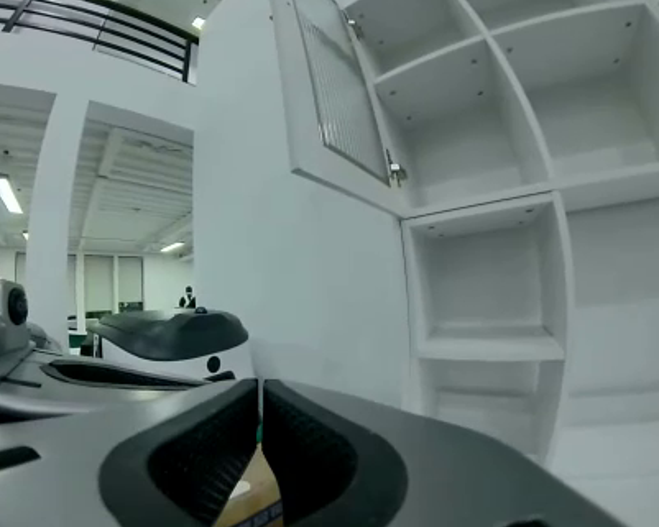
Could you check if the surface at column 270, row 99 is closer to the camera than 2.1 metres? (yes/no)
Yes
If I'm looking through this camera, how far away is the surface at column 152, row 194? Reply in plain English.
Along the camera's viewing axis, the surface at column 152, row 194 is 2.687 metres out.
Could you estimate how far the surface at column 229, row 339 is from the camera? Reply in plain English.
The distance between the lens and the surface at column 229, row 339 is 0.760 metres.
